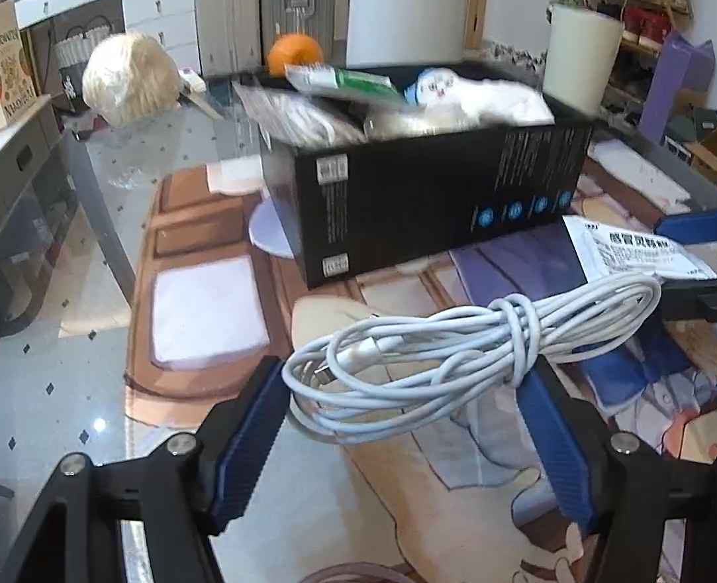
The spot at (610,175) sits 12 in from the camera.
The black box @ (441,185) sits 7 in from the camera.
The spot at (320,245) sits 7 in from the camera.
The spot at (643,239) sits 6 in from the camera.
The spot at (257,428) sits 4 in from the camera.
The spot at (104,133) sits 14 in from the camera.
